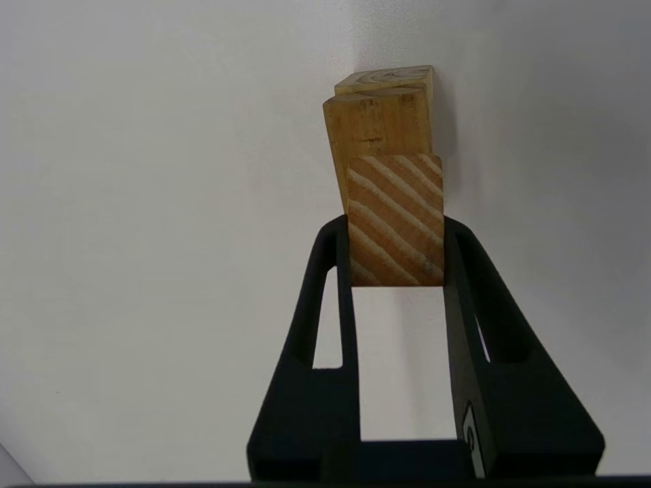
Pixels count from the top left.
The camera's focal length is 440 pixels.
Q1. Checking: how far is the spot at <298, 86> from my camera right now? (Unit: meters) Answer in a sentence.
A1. The estimated depth of the spot at <298, 86> from the camera is 0.172m.

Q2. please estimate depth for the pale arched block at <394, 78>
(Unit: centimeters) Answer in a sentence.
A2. Looking through the camera, the pale arched block at <394, 78> is about 13.5cm away.

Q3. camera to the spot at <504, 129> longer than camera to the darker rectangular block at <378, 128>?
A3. yes

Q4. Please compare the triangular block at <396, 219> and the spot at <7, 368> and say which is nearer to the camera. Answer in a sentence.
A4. Out of the triangular block at <396, 219> and the spot at <7, 368>, closest to the camera is the triangular block at <396, 219>.

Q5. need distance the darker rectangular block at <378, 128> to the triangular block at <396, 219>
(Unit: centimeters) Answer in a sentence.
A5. The Euclidean distance from the darker rectangular block at <378, 128> to the triangular block at <396, 219> measures 2.6cm.

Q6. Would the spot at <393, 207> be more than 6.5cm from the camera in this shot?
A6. yes

